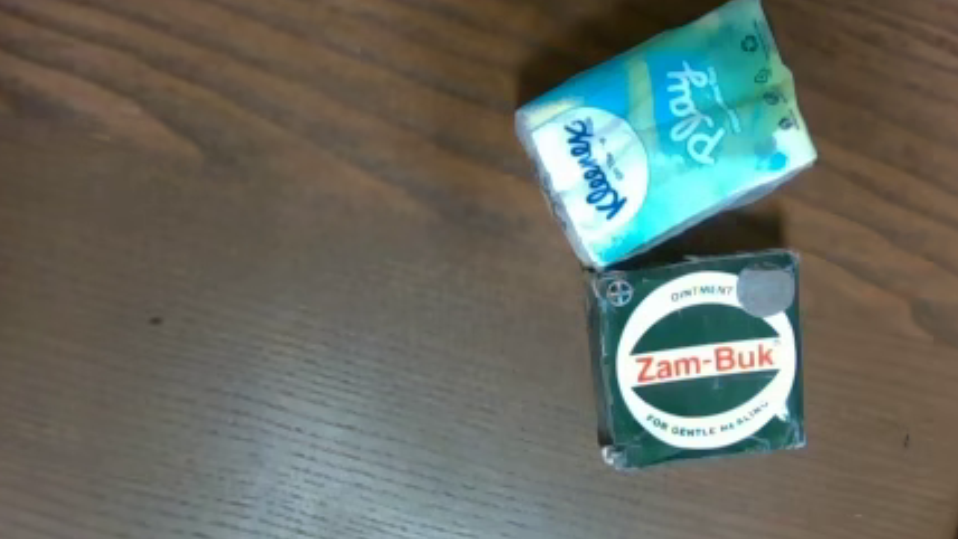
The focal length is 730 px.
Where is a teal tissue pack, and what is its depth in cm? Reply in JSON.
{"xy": [665, 135], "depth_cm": 20.2}
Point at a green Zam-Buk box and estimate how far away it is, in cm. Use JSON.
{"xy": [694, 334], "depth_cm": 22.3}
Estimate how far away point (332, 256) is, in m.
0.24
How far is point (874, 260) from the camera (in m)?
0.24
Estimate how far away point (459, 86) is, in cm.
22.8
